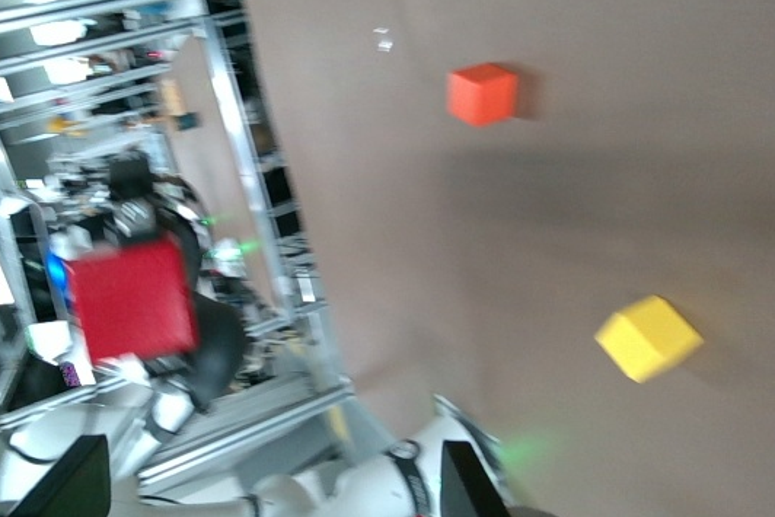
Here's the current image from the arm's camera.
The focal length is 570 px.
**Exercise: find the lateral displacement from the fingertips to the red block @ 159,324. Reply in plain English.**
Just about 7.9 cm left.

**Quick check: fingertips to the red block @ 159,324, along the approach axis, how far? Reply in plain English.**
Around 16.3 cm forward.

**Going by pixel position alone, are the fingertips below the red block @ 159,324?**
Yes.

